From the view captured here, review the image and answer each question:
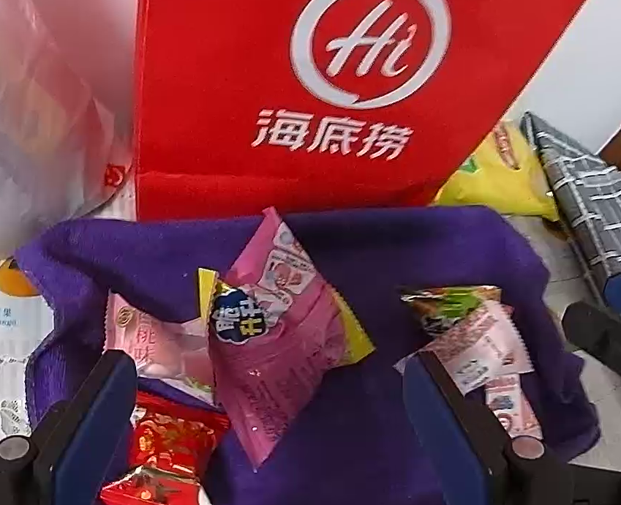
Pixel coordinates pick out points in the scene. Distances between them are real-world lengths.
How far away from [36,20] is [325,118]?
0.562ft

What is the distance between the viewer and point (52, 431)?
0.073 m

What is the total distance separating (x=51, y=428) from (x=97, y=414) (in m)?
0.011

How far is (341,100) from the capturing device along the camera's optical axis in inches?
9.27

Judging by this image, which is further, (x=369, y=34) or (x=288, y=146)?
(x=288, y=146)

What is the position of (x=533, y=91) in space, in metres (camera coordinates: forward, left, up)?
(0.447, -0.259, 0.180)

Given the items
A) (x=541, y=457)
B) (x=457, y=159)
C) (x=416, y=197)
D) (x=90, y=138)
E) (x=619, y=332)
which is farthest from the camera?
(x=416, y=197)

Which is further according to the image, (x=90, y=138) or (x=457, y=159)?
(x=457, y=159)

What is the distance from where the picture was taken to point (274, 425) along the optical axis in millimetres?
217

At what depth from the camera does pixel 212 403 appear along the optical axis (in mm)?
225

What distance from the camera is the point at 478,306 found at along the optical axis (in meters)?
0.261

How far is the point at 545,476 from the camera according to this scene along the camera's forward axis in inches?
2.63

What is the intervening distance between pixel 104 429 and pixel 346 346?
0.173m

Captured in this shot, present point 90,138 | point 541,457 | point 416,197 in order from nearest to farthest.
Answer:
1. point 541,457
2. point 90,138
3. point 416,197

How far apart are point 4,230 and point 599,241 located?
1.580 feet

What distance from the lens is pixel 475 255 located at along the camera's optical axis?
13.86 inches

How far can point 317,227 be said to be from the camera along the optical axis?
292mm

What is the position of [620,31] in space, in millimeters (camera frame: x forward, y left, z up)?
(388, -372, 252)

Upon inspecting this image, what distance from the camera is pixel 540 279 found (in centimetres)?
34.9

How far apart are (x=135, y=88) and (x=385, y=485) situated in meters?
0.256

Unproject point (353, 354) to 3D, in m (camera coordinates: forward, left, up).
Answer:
(0.267, -0.027, -0.062)

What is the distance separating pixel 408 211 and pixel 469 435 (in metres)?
0.252

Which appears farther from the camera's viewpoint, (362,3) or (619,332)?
(362,3)
